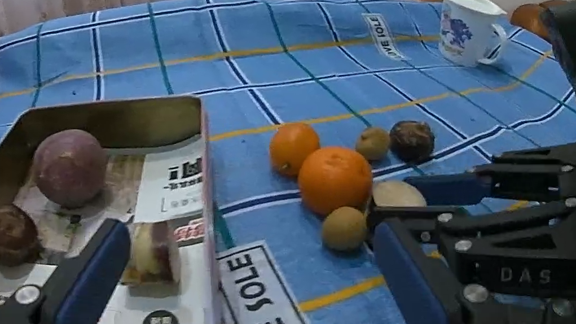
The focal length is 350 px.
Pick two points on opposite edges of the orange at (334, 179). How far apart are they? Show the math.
Actual span ≈ 4.6 cm
Edges: (299, 187), (371, 171)
Apparent span = √((371 − 299)² + (187 − 171)²) = 74 px
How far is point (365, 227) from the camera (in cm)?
17.6
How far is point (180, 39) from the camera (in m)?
0.41
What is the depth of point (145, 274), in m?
0.14
